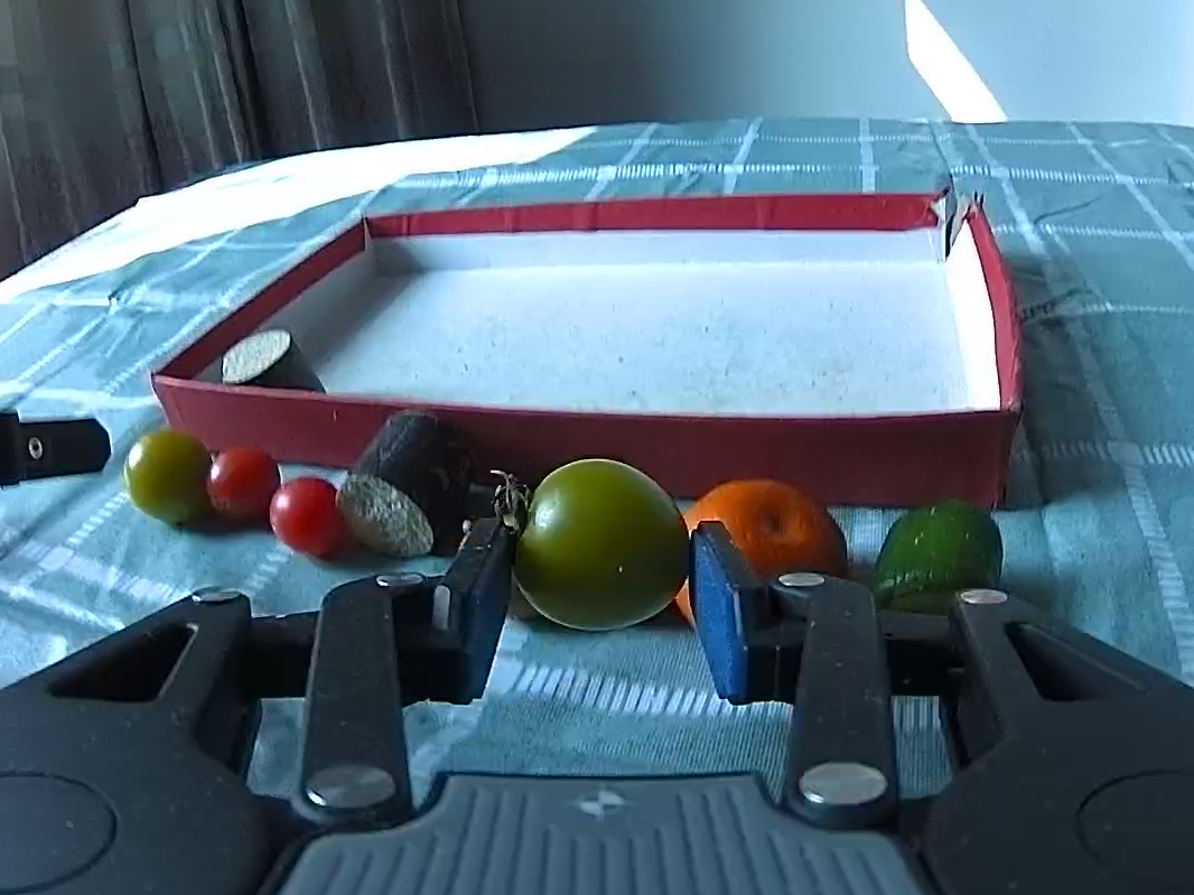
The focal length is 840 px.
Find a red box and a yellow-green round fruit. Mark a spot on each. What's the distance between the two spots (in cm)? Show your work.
Red box: at (628, 304), depth ≈ 37.9 cm
Yellow-green round fruit: at (604, 541), depth ≈ 13.3 cm
Offset across the image ≈ 5.1 cm
Depth offset = 37.9 - 13.3 = 24.6 cm
Total distance = sqrt(offset across the image^2 + depth offset^2) = sqrt(5.1^2 + 24.6^2) = 25.1 cm
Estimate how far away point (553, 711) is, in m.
0.18
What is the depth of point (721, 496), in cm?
20.0
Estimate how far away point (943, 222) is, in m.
0.37
